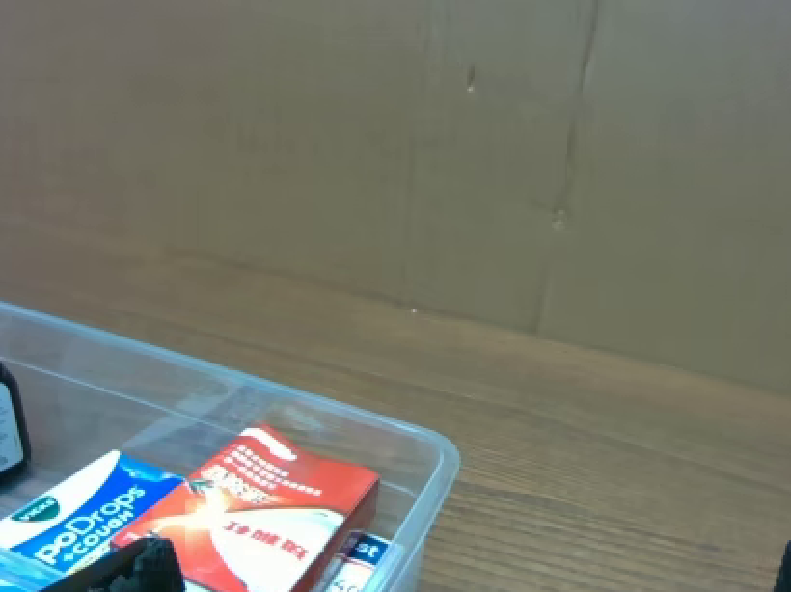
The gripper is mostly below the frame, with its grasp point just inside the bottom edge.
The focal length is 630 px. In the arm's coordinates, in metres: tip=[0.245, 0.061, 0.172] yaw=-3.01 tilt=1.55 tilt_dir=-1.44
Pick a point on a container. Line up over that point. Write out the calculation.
Container: pixel (417, 459)
Spot straight below the gripper: below the image
Gap right in the image ~ -0.011 m
Gap up in the image ~ 0.164 m
Image right, in the arm's axes = (cos(yaw), sin(yaw)) = (cos(-3.01), sin(-3.01)) = (-0.991, -0.131)
Image up, in the arm's axes = (-sin(yaw), cos(yaw)) = (0.131, -0.991)
Move = gap right * image right + gap up * image up = -0.011 * (-0.991, -0.131) + 0.164 * (0.131, -0.991) = (0.032, -0.161) m
New position = tip + move = (0.245, 0.061) + (0.032, -0.161) = (0.277, -0.100) m
Length of the move = sqrt(0.032**2 + (-0.161)**2) = 0.164 m
Lined up already (within 0.02 m)? 0.164 >= 0.02, so no
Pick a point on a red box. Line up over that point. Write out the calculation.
Red box: pixel (274, 511)
Spot straight below the gripper: below the image
Gap right in the image ~ -0.066 m
Gap up in the image ~ 0.132 m
Image right, in the arm's axes = (cos(yaw), sin(yaw)) = (cos(-3.01), sin(-3.01)) = (-0.991, -0.131)
Image up, in the arm's axes = (-sin(yaw), cos(yaw)) = (0.131, -0.991)
Move = gap right * image right + gap up * image up = -0.066 * (-0.991, -0.131) + 0.132 * (0.131, -0.991) = (0.083, -0.122) m
New position = tip + move = (0.245, 0.061) + (0.083, -0.122) = (0.328, -0.061) m
Length of the move = sqrt(0.083**2 + (-0.122)**2) = 0.148 m
Lined up already (within 0.02 m)? 0.148 >= 0.02, so no
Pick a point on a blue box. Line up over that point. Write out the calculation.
Blue box: pixel (70, 521)
Spot straight below the gripper: below the image
Gap right in the image ~ -0.168 m
Gap up in the image ~ 0.153 m
Image right, in the arm's axes = (cos(yaw), sin(yaw)) = (cos(-3.01), sin(-3.01)) = (-0.991, -0.131)
Image up, in the arm's axes = (-sin(yaw), cos(yaw)) = (0.131, -0.991)
Move = gap right * image right + gap up * image up = -0.168 * (-0.991, -0.131) + 0.153 * (0.131, -0.991) = (0.187, -0.130) m
New position = tip + move = (0.245, 0.061) + (0.187, -0.130) = (0.432, -0.069) m
Length of the move = sqrt(0.187**2 + (-0.130)**2) = 0.228 m
Lined up already (within 0.02 m)? 0.228 >= 0.02, so no
